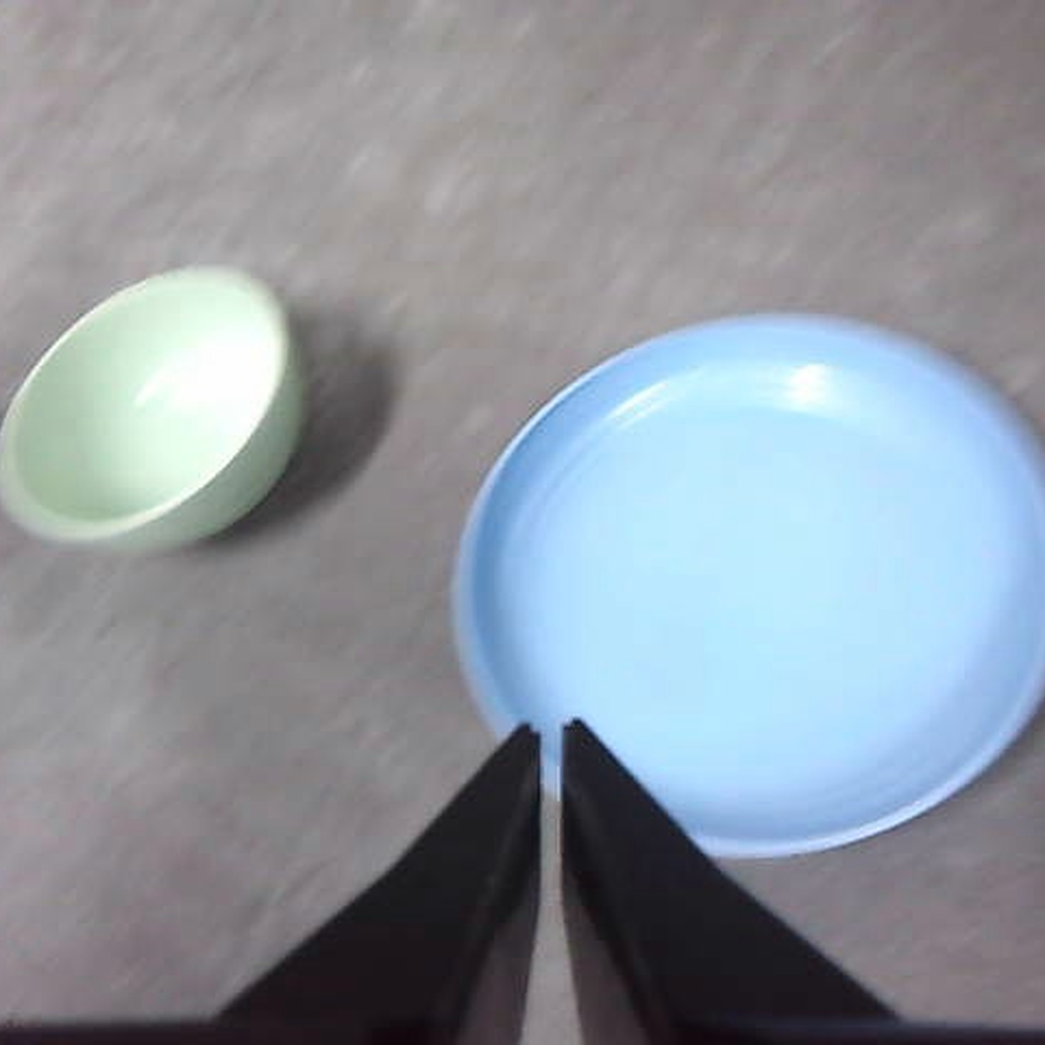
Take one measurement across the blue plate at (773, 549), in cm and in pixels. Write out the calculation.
Real size: about 20.2 cm
Edges: (495, 466), (1044, 693)
Size in the image = sqrt((1044 - 495)^2 + (693 - 466)^2) = 594 px
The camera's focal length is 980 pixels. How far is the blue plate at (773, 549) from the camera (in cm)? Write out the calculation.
Depth = focal length * real size / size in the image = 980 * 20.2 / 594 = 33.3 cm
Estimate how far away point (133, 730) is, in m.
0.40
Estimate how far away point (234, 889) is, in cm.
35.4
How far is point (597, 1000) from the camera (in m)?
0.10
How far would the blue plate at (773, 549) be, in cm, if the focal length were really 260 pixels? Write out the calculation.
Depth = focal length * real size / size in the image = 260 * 20.2 / 594 = 8.8 cm
